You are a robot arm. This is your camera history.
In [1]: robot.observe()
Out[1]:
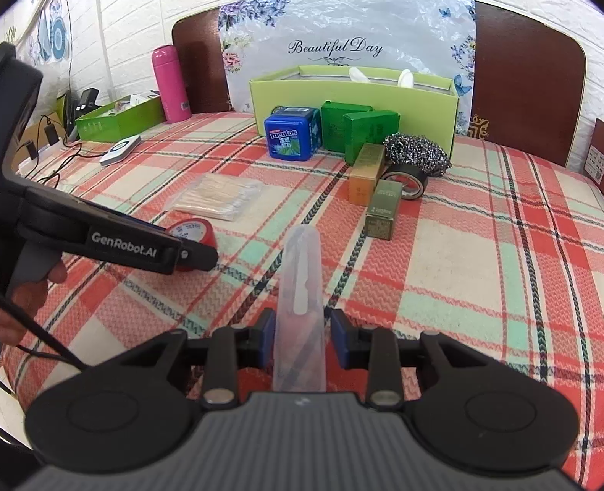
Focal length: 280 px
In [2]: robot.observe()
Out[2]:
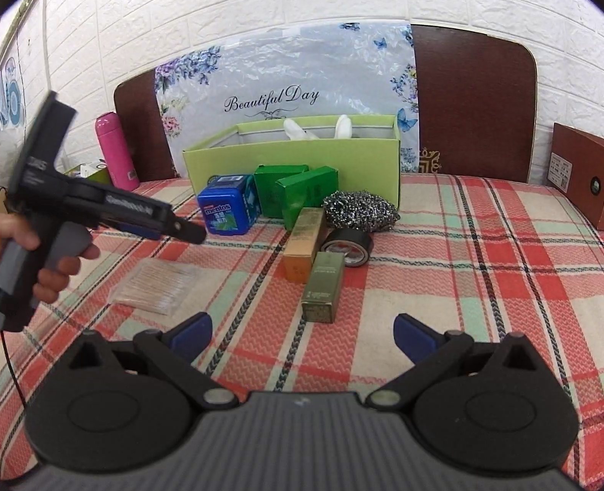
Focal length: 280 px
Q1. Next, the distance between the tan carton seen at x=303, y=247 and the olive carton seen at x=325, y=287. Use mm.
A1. That's roughly 46 mm.

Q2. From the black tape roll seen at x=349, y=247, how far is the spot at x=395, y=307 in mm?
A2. I'd say 69 mm.

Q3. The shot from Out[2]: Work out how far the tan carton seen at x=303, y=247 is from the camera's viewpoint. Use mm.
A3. It's roughly 237 mm from the lens.

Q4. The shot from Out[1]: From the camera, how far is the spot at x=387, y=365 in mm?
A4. 71 mm or so.

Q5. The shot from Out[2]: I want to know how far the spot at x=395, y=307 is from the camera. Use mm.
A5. Approximately 208 mm.

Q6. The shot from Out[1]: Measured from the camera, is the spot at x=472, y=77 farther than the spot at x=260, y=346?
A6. Yes.

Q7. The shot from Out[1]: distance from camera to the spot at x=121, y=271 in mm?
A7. 214 mm or so.

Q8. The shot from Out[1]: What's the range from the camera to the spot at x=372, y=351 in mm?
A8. I'd estimate 80 mm.

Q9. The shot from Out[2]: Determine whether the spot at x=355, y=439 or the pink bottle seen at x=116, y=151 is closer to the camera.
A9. The spot at x=355, y=439 is closer.

